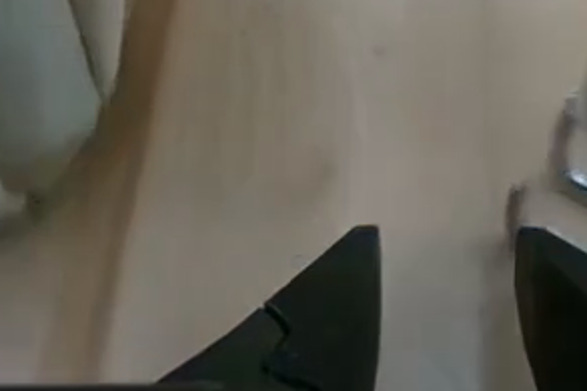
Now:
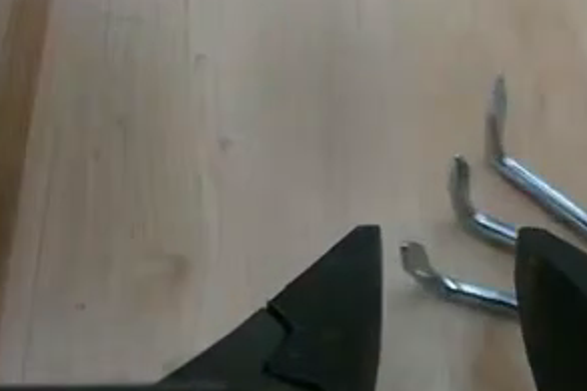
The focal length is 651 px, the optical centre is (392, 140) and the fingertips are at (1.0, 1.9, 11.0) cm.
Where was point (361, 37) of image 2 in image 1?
out of view
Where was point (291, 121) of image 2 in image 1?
[441, 36]
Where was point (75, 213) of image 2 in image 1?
[219, 93]
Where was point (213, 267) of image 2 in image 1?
[355, 172]
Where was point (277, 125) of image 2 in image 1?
[427, 38]
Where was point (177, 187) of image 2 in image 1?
[324, 84]
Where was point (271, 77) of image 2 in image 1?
out of view
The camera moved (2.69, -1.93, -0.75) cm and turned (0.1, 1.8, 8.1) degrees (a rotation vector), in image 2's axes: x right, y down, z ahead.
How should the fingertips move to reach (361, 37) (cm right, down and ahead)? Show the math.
In image 1: out of view, so can't triangulate
Estimated depth ≈ 16.2 cm
Right of the camera = (x - centre x) × depth / focal length = (361 - 392) × 16.2 / 651 = -0.8 cm
Down from the camera = (y - centre y) × depth / focal length = (37 - 140) × 16.2 / 651 = -2.6 cm
Offset = (right, down, depth) - fingertips = (-0.8, -2.6, 16.2) - (1.0, 1.9, 11.0) = (-1.8, -4.5, 5.2) cm
Between the fingers? no
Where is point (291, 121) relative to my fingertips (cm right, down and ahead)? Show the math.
In image 1: (441, 36)
Lens distortion: small
Corrected for the turn = (441, 36) rotated by (-0.1, -1.8, -8.1) degrees = (406, 33)
Disparity in x = 406 - 291 = 115 px
Pixels from centre = 406 - 392 = 14 px
Depth = (focal length × move right - pixels from centre × move ahead) / disparity = (651 × 2.69 - 14 × (-0.75)) / 115 = (1751.19 - (-10.5)) / 115 = 1761.69 / 115 = 15.3 cm
Right of the camera = (x - centre x) × depth / focal length = (291 - 392) × 15.3 / 651 = -2.4 cm
Down from the camera = (y - centre y) × depth / focal length = (121 - 140) × 15.3 / 651 = -0.4 cm
Offset = (right, down, depth) - fingertips = (-2.4, -0.4, 15.3) - (1.0, 1.9, 11.0) = (-3.4, -2.3, 4.3) cm
Between the fingers? no
